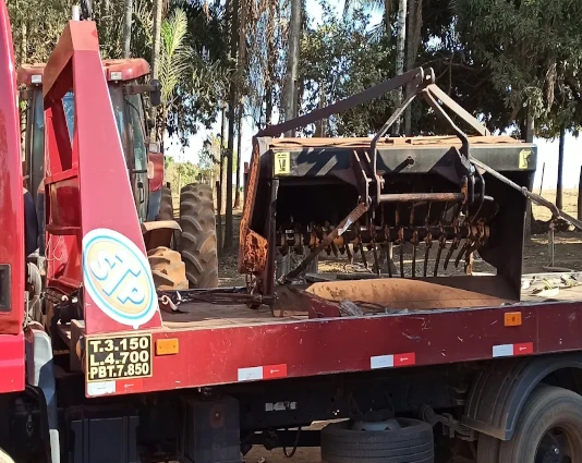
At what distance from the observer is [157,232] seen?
662 cm

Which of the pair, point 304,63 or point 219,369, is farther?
point 304,63

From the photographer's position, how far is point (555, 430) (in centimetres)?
501

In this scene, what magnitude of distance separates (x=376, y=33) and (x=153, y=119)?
796 centimetres

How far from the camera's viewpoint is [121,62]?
6.15m

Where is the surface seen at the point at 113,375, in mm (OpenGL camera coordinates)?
(-771, -626, -3542)

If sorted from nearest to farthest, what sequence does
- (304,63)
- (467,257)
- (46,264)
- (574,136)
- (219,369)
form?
(219,369), (46,264), (467,257), (304,63), (574,136)

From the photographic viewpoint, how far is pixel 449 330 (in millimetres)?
4379

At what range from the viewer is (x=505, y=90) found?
1753 centimetres

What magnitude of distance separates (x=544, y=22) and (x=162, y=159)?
10745 millimetres

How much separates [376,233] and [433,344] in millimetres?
1033

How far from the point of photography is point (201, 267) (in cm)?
847

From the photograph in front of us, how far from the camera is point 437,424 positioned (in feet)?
16.5

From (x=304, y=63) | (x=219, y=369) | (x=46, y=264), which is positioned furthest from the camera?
(x=304, y=63)

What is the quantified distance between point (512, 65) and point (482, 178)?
13.1 meters

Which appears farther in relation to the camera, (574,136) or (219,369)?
(574,136)

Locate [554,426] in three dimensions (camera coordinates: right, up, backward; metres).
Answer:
(1.54, -1.15, -4.95)

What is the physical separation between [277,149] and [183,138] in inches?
741

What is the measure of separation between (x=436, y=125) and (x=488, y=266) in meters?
14.5

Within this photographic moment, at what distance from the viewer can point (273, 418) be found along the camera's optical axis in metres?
4.49

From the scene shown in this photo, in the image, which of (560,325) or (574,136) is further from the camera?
(574,136)

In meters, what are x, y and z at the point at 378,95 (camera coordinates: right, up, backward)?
(0.53, 0.83, -5.13)

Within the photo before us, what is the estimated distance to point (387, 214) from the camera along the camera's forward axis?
523 centimetres
